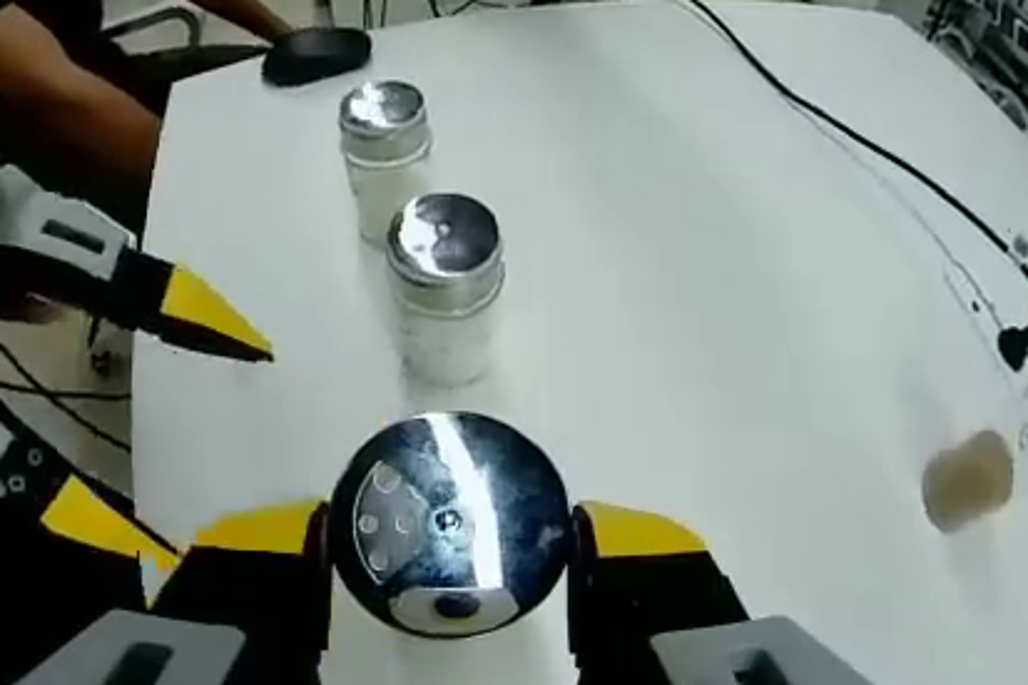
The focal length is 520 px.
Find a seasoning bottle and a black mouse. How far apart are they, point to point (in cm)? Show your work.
Seasoning bottle: at (387, 140), depth ≈ 24.4 cm
Black mouse: at (314, 53), depth ≈ 42.2 cm
Offset in the image plane ≈ 15.6 cm
Depth offset = 42.2 − 24.4 = 17.8 cm
Straight-line distance = √(offset in the image plane² + depth offset²) = √(15.6² + 17.8²) = 23.7 cm
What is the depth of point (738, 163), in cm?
35.3
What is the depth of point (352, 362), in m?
0.262
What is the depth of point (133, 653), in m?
0.045
